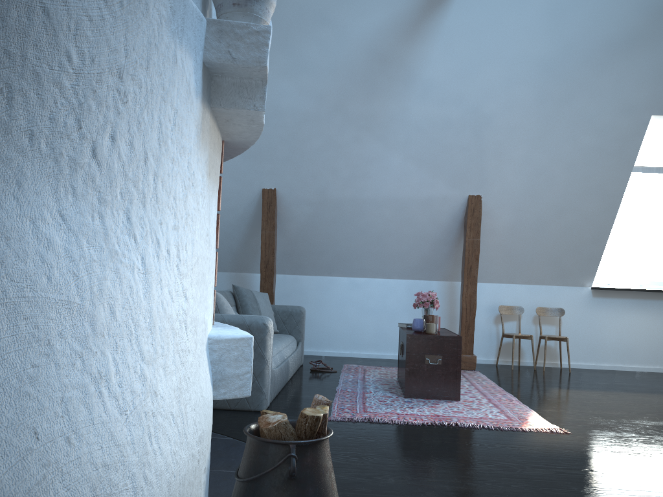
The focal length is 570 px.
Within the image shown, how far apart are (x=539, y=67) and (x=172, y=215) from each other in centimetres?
473

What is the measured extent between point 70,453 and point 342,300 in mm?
6058

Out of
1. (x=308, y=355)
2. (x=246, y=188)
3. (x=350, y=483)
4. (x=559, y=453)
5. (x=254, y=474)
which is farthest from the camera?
(x=308, y=355)

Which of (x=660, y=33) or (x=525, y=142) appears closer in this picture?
(x=660, y=33)

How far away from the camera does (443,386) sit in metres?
4.39

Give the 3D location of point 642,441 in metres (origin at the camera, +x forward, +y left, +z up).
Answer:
(3.38, -1.83, -1.13)

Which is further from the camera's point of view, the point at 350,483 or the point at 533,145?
the point at 533,145

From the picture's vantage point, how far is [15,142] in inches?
40.3

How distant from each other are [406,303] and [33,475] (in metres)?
6.21

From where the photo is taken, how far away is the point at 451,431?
342cm

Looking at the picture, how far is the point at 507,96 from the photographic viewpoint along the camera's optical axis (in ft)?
17.9

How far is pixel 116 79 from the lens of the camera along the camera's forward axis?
1.24 m

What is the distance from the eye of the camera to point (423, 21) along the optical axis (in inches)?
201

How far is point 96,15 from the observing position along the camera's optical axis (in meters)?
1.19

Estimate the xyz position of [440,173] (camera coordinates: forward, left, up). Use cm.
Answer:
(599, -114, 79)

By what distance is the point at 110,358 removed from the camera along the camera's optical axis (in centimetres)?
108

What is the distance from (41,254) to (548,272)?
6.43 m

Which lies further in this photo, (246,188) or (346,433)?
(246,188)

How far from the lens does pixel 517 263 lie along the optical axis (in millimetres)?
6627

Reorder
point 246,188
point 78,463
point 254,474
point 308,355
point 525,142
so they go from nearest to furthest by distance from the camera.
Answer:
point 78,463, point 254,474, point 525,142, point 246,188, point 308,355

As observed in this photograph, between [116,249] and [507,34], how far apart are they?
4.81 meters

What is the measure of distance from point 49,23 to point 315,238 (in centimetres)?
554

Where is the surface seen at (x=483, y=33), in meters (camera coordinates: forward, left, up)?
(5.13, -1.36, 1.92)
